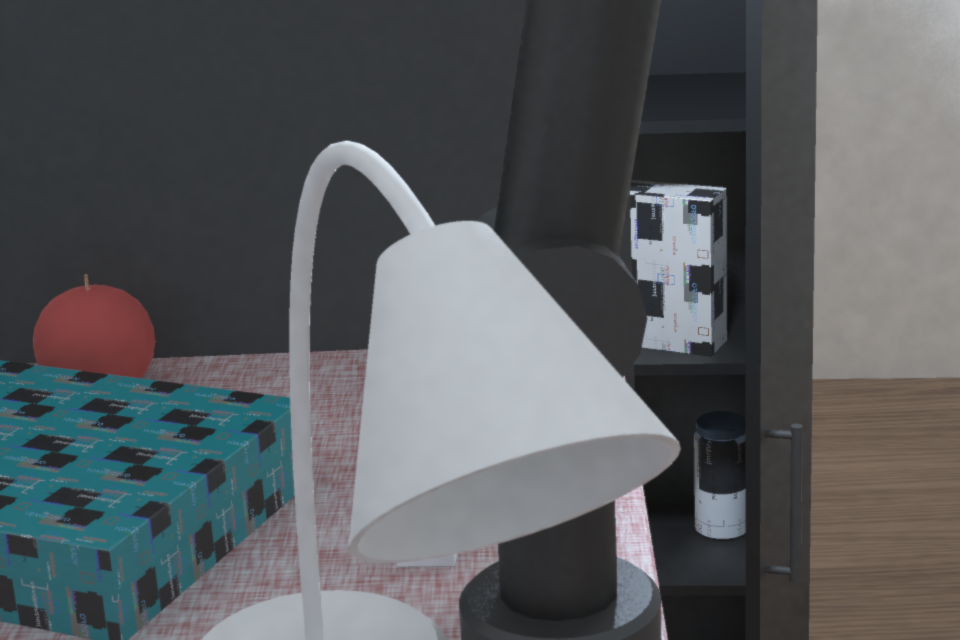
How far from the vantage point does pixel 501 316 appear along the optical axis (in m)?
0.569

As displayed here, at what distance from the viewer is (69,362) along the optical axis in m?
1.187

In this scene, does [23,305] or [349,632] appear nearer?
[349,632]

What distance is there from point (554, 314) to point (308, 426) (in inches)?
10.26

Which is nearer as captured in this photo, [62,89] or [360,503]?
[360,503]

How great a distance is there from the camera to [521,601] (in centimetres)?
85.4

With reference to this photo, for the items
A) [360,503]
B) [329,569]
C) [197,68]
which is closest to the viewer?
[360,503]

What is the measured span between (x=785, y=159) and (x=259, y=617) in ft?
3.358

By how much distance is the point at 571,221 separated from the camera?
30.86 inches

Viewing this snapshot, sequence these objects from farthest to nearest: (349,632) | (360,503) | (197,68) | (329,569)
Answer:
1. (197,68)
2. (329,569)
3. (349,632)
4. (360,503)

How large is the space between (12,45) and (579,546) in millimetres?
590

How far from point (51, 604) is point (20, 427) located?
15.3cm

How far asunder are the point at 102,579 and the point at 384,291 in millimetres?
377

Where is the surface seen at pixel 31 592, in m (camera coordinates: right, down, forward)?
(-0.226, 0.138, 0.930)

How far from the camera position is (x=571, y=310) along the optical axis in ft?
2.575

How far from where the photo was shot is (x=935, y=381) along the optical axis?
3.542m

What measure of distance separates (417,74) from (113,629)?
46.0 centimetres

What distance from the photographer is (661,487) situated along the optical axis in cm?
242.6

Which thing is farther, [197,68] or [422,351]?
[197,68]

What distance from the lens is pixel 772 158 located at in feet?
5.605

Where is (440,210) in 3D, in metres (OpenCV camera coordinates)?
(-0.027, -0.074, 1.250)

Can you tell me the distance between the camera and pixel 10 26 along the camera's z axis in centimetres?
121.0

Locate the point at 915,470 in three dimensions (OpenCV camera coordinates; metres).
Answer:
(0.751, 0.260, 3.178)
